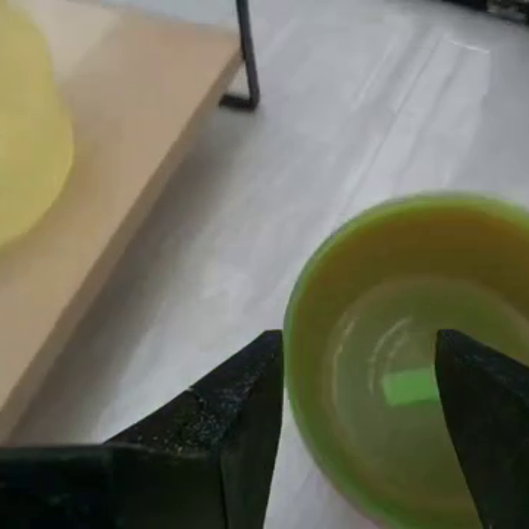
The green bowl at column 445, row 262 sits 9 centimeters from the gripper's fingertips.
